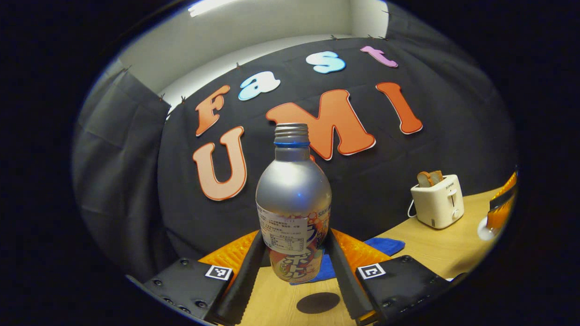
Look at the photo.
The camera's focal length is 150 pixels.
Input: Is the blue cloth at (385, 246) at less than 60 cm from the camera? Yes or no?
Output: yes
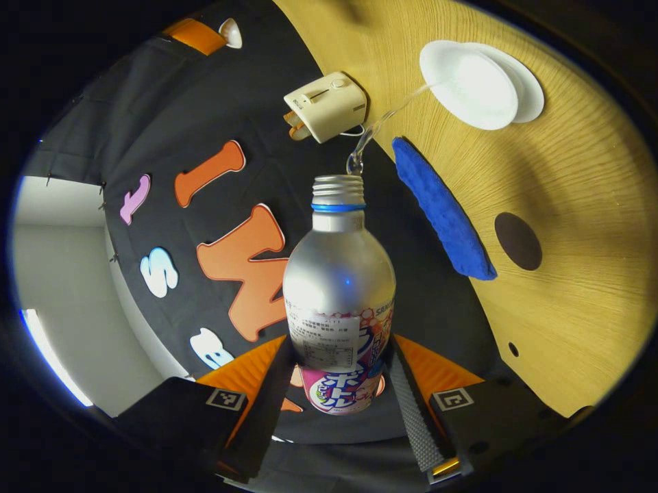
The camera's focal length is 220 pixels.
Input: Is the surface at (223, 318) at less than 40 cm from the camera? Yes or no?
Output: no
